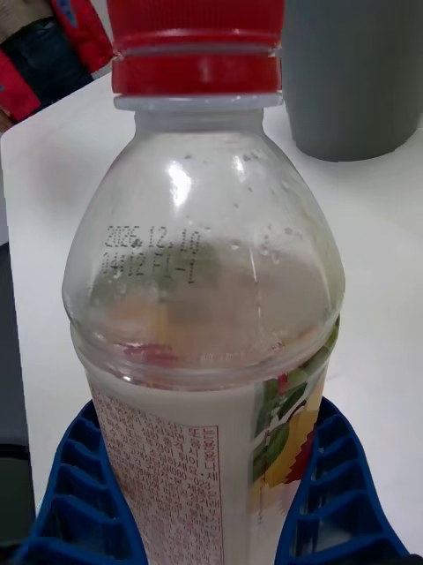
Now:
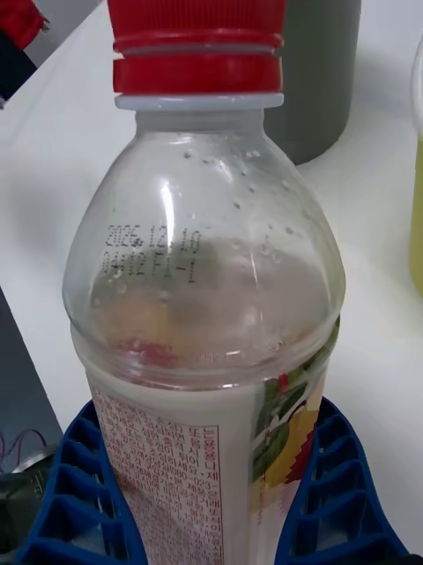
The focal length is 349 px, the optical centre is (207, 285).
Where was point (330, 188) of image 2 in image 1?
[393, 180]
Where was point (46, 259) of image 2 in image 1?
[66, 219]
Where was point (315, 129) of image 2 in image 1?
[391, 107]
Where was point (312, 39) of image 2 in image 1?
out of view
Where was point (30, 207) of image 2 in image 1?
[65, 173]
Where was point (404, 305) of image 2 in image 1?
out of view
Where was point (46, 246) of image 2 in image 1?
[70, 207]
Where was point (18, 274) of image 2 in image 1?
[32, 228]
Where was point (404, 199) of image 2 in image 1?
out of view
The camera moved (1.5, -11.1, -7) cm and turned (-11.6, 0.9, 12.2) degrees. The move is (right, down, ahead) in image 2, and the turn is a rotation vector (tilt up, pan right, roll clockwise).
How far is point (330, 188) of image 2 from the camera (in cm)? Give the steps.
Same point in image 1: (393, 180)
Lens distortion: small
Without the rotation = (393, 180) rotated by (11.6, -0.9, -12.2) degrees = (368, 57)
Shift in y = 57 - 188 = -131 px
Pixels from centre = 57 - 285 = -228 px
Depth = (focal length × move down - pixels from centre × move ahead) / shift = (349 × (-11.1) - (-228) × (-7)) / (-131) = (-3873.9 - 1596) / (-131) = -5469.9 / (-131) = 41.8 cm
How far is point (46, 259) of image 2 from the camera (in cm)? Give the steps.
Same point in image 1: (66, 219)
Lens distortion: small
Without the rotation = (66, 219) rotated by (11.6, -0.9, -12.2) degrees = (33, 176)
Shift in y = 176 - 259 = -83 px
Pixels from centre = 176 - 285 = -109 px
Depth = (focal length × move down - pixels from centre × move ahead) / shift = (349 × (-11.1) - (-109) × (-7)) / (-83) = (-3873.9 - 763) / (-83) = -4636.9 / (-83) = 55.9 cm
